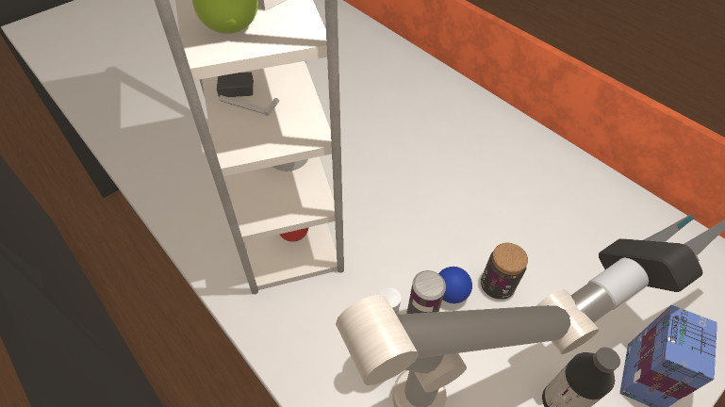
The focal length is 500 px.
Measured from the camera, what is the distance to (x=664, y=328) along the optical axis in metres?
0.76

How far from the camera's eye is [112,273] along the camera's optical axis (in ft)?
6.13

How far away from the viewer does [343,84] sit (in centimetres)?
130.9

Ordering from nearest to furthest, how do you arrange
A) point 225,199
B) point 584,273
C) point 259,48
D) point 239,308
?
point 259,48, point 225,199, point 239,308, point 584,273

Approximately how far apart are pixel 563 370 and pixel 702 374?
177 millimetres

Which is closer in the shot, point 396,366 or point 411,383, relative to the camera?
point 396,366

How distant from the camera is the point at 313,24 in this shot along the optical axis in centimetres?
59.1

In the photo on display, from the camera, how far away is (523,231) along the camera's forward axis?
102.7cm

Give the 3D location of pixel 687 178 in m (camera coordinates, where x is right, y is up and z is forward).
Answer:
(0.648, 0.050, 1.015)

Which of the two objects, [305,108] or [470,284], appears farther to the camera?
[470,284]

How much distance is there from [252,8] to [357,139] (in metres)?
0.65

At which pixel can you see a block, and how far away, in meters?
(236, 85), 0.742 meters

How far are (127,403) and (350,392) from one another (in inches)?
20.07

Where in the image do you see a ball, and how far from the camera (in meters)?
[456,284], 0.878 meters

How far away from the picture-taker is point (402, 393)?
0.79 m

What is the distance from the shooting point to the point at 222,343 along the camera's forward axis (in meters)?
1.71

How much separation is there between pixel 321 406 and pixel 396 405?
122 mm

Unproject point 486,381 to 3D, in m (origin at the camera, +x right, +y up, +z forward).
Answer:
(0.206, -0.295, 0.839)

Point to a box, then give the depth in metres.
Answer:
(669, 358), 0.712 metres

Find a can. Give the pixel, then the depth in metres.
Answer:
[426, 293], 0.787 metres

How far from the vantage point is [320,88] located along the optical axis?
129.8 cm
